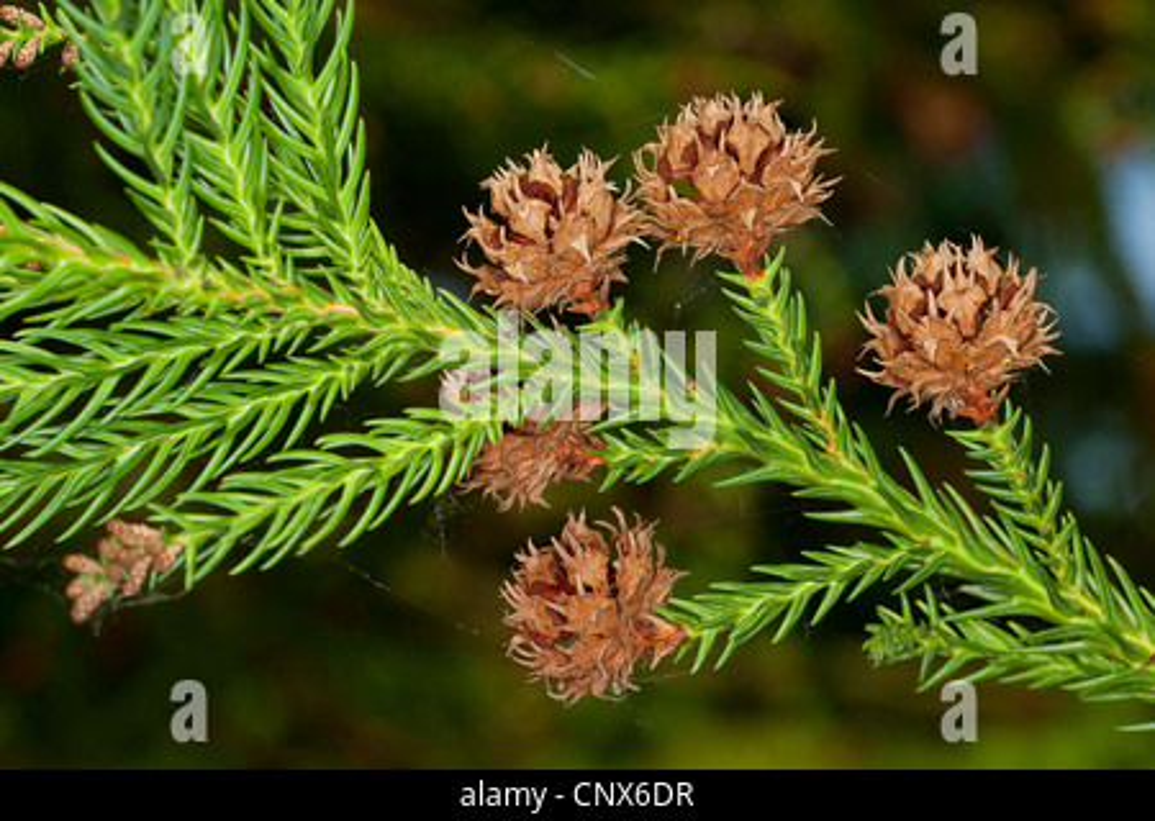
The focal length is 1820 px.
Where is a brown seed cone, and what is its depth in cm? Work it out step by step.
Location: (958, 329)
Opposite edges: (863, 373), (1038, 278)
Size in pixels = √((1038 − 863)² + (373 − 278)²) = 199 px
True size ≈ 2.1 cm
Distance = focal length × true size / size in pixels = 1820 × 2.1 / 199 = 19.2 cm
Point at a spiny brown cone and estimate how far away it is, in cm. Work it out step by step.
Location: (591, 609)
Opposite edges: (547, 686), (640, 519)
Size in pixels = √((640 − 547)² + (686 − 519)²) = 191 px
True size ≈ 2.0 cm
Distance = focal length × true size / size in pixels = 1820 × 2.0 / 191 = 19.1 cm
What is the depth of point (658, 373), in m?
0.19
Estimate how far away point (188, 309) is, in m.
0.18
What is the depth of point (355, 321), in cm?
18.6
